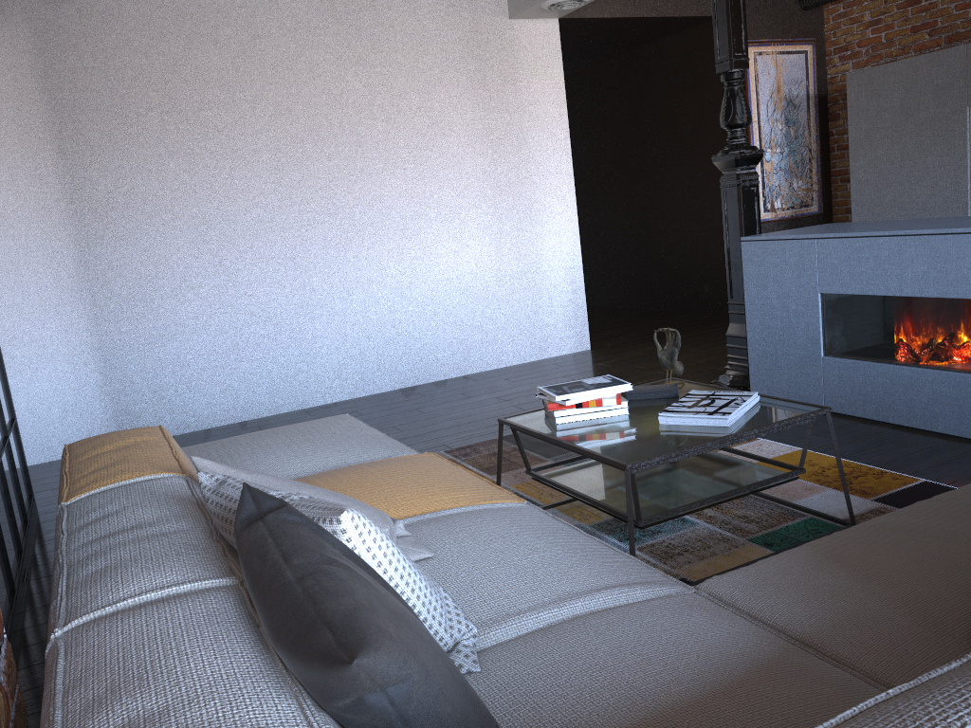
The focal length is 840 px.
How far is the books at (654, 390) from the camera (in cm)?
299.1
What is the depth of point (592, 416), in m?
2.845
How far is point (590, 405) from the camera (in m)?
2.842
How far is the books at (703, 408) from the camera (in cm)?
266.5
